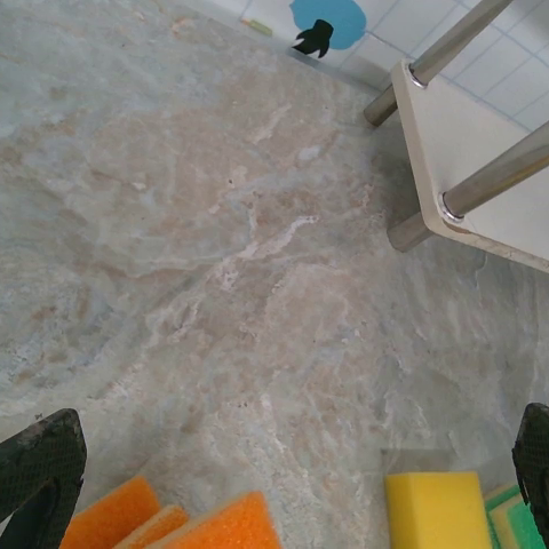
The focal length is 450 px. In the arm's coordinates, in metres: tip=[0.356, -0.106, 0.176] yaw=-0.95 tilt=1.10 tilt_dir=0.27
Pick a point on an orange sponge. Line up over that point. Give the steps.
Orange sponge: at (103, 525)
Spot straight below the gripper: (108, 485)
Offset right in the picture ≈ -0.004 m
Offset up in the picture ≈ -0.017 m
Picture right, in the arm's axes = (cos(yaw), sin(yaw)) = (cos(-0.95), sin(-0.95)) = (0.582, -0.813)
Picture up, in the arm's axes = (-sin(yaw), cos(yaw)) = (0.813, 0.582)
Move = offset right × picture right + offset up × picture up = -0.004 × (0.582, -0.813) + (-0.017) × (0.813, 0.582) = (-0.016, -0.007) m
Target = tip + move = (0.356, -0.106) + (-0.016, -0.007) = (0.340, -0.113) m
Length of the move = √((-0.016)² + (-0.007)²) = 0.017 m
Already lined up (within 0.02 m)? 0.017 < 0.02, so yes
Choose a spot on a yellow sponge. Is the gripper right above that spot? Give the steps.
Yellow sponge: at (436, 508)
Spot straight below the gripper: (108, 485)
Offset right in the picture ≈ 0.202 m
Offset up in the picture ≈ -0.008 m
Picture right, in the arm's axes = (cos(yaw), sin(yaw)) = (cos(-0.95), sin(-0.95)) = (0.582, -0.813)
Picture up, in the arm's axes = (-sin(yaw), cos(yaw)) = (0.813, 0.582)
Move = offset right × picture right + offset up × picture up = 0.202 × (0.582, -0.813) + (-0.008) × (0.813, 0.582) = (0.111, -0.169) m
Target = tip + move = (0.356, -0.106) + (0.111, -0.169) = (0.467, -0.275) m
Length of the move = √(0.111² + (-0.169)²) = 0.202 m
Lined up (within 0.02 m)? 0.202 ≥ 0.02, so no
